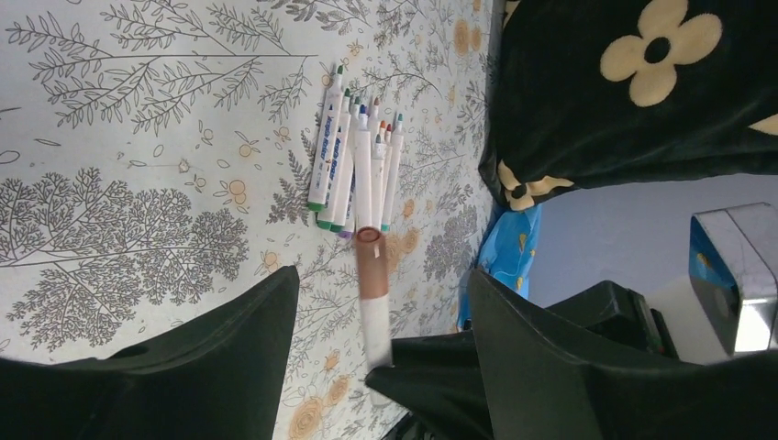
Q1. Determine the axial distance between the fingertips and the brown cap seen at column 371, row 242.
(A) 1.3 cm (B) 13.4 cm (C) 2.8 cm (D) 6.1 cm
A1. A

